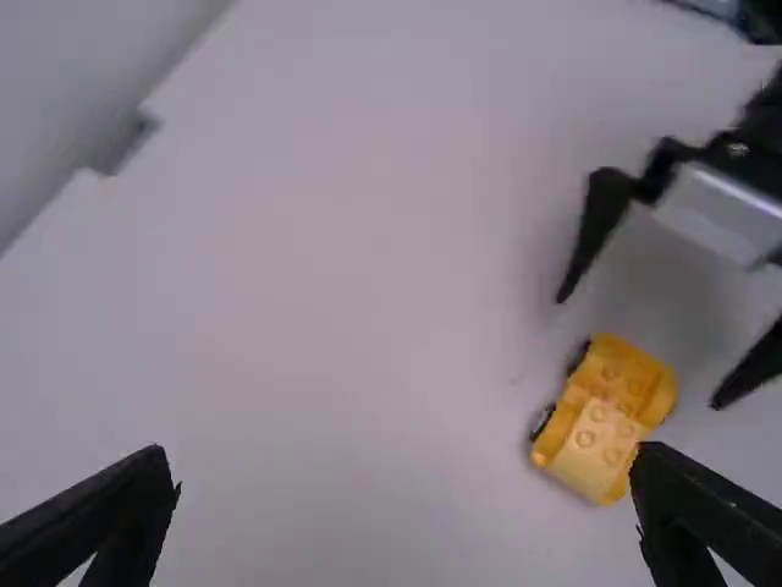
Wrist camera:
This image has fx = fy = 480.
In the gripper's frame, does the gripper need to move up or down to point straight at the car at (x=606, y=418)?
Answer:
Down.
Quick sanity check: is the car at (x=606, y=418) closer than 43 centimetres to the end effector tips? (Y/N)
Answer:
Y.
